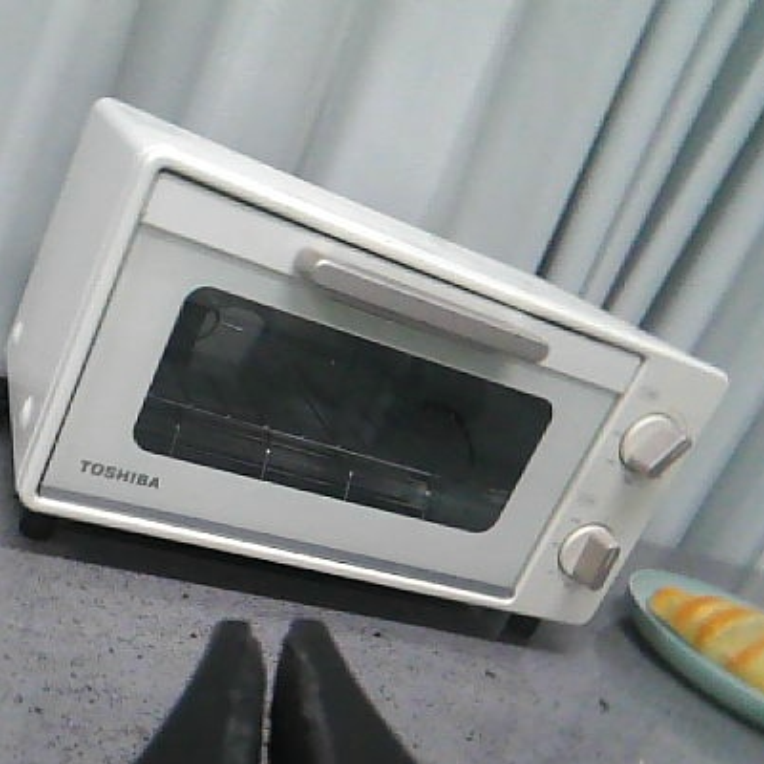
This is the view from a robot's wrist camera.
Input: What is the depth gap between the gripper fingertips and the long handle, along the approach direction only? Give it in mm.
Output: ~338 millimetres.
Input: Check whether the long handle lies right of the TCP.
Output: Yes.
